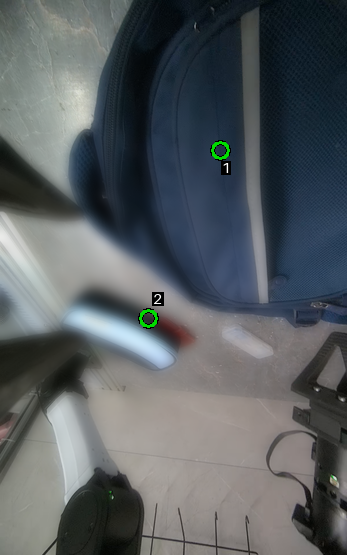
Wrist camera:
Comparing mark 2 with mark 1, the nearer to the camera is mark 1.
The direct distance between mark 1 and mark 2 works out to 0.343 metres.
